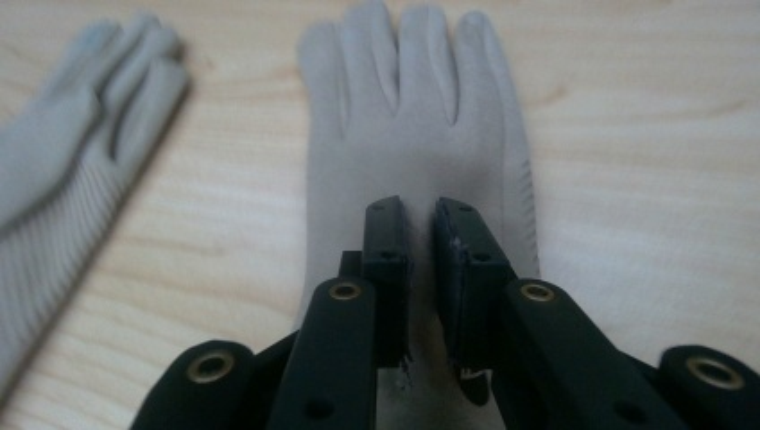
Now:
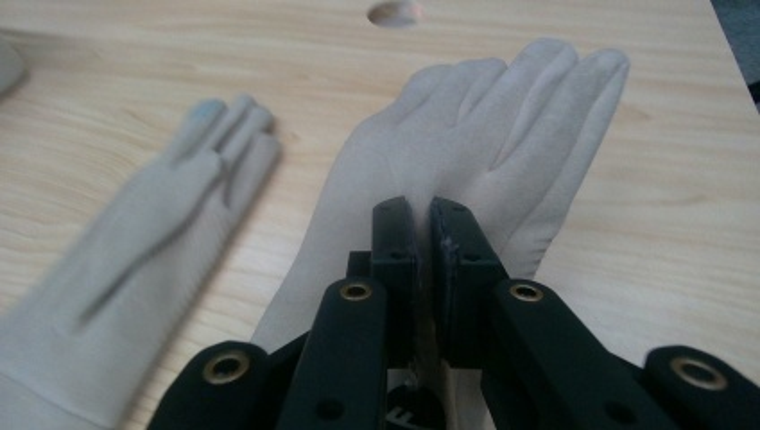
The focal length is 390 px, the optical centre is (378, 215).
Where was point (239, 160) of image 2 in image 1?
[130, 98]
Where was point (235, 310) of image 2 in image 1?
[128, 291]
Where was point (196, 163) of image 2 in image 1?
[65, 106]
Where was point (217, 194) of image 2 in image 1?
[97, 144]
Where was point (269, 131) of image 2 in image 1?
[176, 57]
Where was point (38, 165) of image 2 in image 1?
out of view
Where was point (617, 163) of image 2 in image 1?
[624, 67]
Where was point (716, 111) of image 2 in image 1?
out of view
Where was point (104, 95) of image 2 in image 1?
out of view
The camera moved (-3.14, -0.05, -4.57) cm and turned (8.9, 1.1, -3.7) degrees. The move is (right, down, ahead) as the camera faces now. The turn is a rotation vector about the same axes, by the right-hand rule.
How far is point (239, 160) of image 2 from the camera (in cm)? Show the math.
In image 1: (130, 98)
Lens distortion: small
Without the rotation = (130, 98) rotated by (-8.9, -1.1, 3.7) degrees = (135, 145)
Disparity in x = 135 - 239 = -104 px
Pixels from centre = 135 - 378 = -243 px
Depth = (focal length × move right - pixels from centre × move ahead) / disparity = (390 × (-3.14) - (-243) × (-4.57)) / (-104) = (-1224.6 - 1110.51) / (-104) = -2335.11 / (-104) = 22.5 cm
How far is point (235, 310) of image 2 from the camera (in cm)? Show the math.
In image 1: (128, 291)
Lens distortion: small
Without the rotation = (128, 291) rotated by (-8.9, -1.1, 3.7) degrees = (100, 340)
Disparity in x = 100 - 235 = -135 px
Pixels from centre = 100 - 378 = -278 px
Depth = (focal length × move right - pixels from centre × move ahead) / disparity = (390 × (-3.14) - (-278) × (-4.57)) / (-135) = (-1224.6 - 1270.46) / (-135) = -2495.06 / (-135) = 18.5 cm
